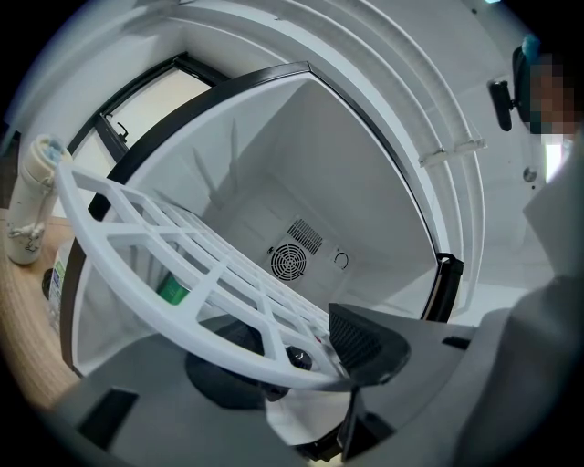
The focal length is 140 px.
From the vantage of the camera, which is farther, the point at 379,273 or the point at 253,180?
the point at 379,273

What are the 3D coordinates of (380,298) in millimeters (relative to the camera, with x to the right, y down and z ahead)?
(177, 133, 245)

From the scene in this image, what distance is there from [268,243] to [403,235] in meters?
0.25

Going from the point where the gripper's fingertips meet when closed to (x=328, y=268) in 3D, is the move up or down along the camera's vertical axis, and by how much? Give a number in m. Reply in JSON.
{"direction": "down", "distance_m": 0.031}

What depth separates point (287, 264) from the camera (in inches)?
11.18

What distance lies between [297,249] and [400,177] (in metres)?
0.23

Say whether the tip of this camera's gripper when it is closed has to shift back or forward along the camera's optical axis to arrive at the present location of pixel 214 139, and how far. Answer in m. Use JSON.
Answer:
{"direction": "back", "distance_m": 0.025}

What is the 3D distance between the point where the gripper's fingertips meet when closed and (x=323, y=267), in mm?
229

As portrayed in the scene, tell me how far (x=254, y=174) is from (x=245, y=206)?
0.07m

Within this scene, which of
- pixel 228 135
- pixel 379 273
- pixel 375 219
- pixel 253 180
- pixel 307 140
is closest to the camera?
pixel 228 135

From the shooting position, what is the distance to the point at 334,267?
0.34 meters

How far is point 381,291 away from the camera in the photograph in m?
0.25

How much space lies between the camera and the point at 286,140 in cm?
18.2

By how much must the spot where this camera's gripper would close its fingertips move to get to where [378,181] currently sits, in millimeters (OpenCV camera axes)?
(101, -124, 47)

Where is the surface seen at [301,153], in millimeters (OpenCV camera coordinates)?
(10, -125, 193)

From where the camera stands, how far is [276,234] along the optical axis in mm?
289

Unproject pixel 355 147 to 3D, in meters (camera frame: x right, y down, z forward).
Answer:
(0.072, -0.105, 0.140)

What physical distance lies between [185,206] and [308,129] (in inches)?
6.72

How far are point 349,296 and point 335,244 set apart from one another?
135 mm

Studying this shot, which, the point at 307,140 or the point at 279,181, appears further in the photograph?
the point at 279,181

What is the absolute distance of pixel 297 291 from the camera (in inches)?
11.89

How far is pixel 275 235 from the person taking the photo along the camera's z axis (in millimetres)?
287

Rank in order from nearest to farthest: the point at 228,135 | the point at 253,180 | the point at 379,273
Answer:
1. the point at 228,135
2. the point at 253,180
3. the point at 379,273

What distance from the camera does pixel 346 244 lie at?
0.35m

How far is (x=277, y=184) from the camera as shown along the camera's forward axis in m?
0.29

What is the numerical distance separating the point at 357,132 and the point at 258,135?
0.11 m

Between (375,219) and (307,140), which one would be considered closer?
(307,140)
